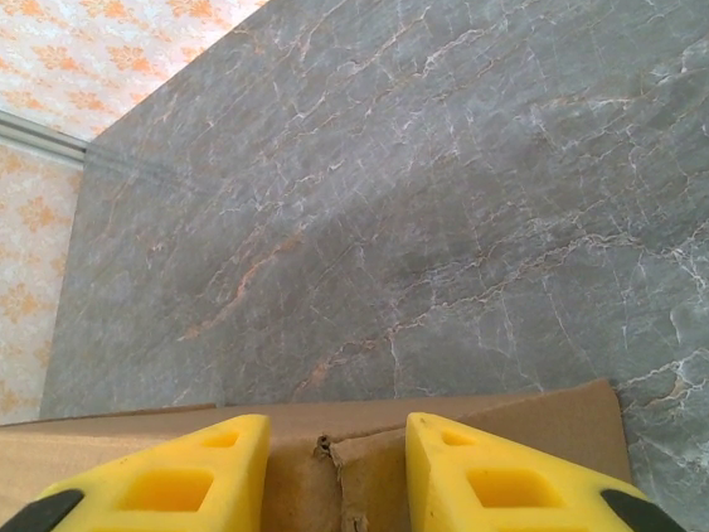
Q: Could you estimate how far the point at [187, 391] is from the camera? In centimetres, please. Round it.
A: 42 centimetres.
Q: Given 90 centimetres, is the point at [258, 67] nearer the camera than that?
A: Yep.
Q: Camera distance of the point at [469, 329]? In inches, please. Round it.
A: 10 inches.
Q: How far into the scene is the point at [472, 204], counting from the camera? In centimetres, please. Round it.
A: 26 centimetres.
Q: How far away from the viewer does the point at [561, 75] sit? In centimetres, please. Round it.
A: 24 centimetres.
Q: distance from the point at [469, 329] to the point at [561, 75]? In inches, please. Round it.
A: 5 inches.
